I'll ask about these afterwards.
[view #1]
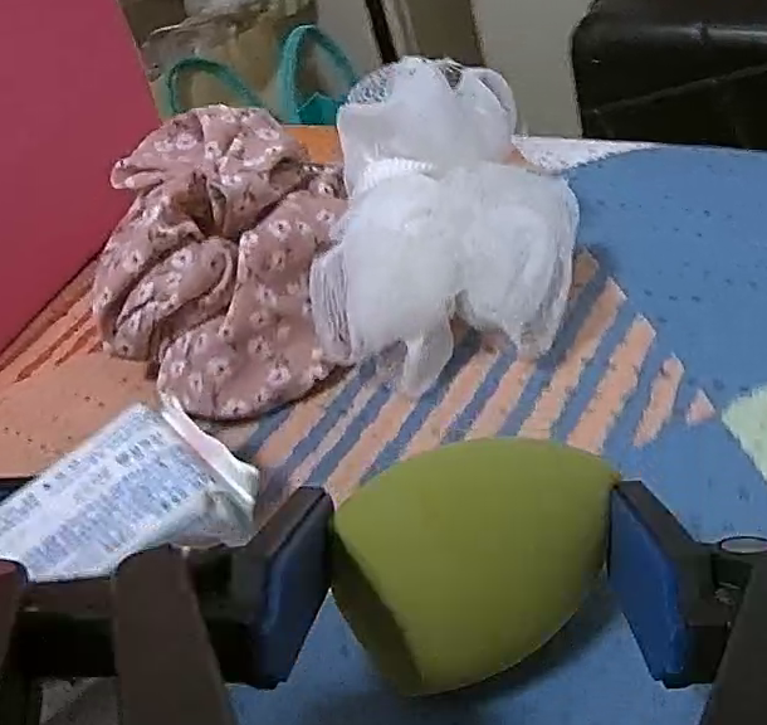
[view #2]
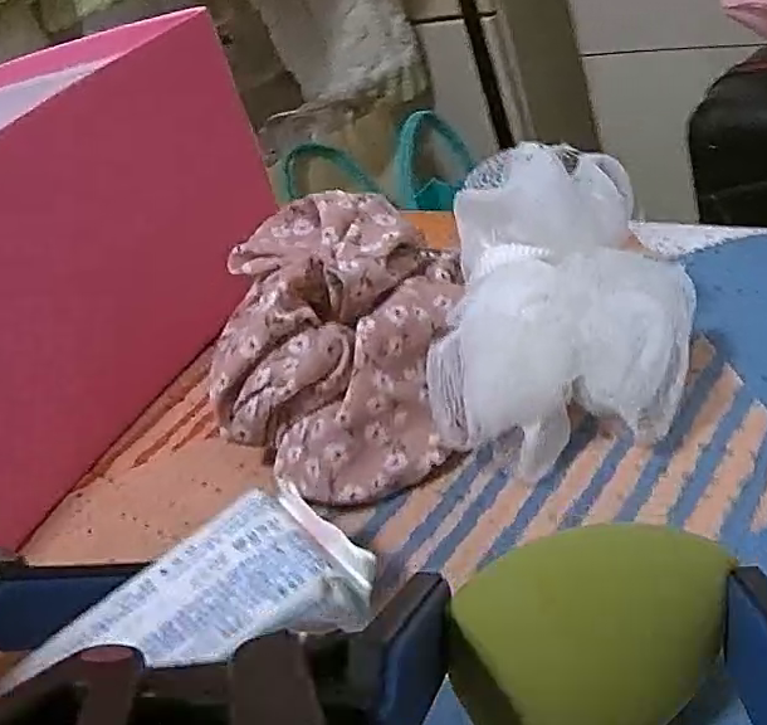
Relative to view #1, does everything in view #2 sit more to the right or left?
Right.
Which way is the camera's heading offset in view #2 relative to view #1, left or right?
Left.
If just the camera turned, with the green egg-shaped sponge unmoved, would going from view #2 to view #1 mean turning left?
No.
